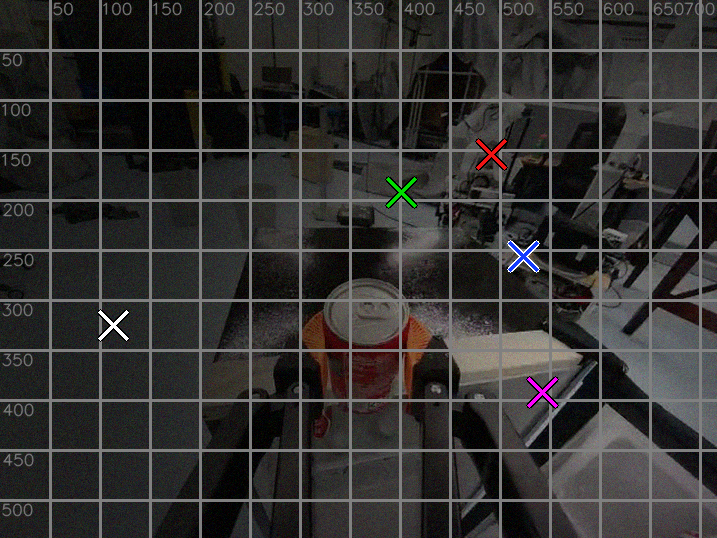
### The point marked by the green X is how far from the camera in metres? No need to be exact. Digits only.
3.4

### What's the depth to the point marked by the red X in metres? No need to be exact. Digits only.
2.4

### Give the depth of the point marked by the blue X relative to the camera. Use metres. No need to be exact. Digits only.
1.6

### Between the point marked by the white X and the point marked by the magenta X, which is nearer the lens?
point marked by the magenta X

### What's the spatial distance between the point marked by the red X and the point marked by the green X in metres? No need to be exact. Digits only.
1.2

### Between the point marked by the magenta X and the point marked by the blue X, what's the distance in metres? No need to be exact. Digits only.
1.4

